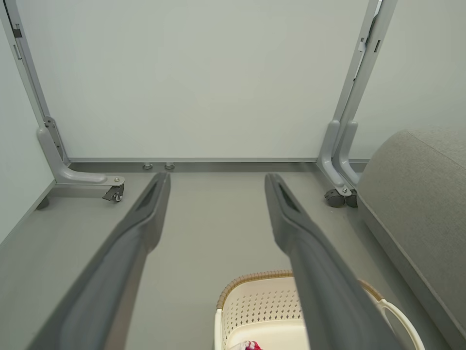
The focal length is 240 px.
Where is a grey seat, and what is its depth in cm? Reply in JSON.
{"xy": [440, 186], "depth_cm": 44.9}
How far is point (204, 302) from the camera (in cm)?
53.4
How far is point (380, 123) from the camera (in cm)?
83.8
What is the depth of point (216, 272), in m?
0.593
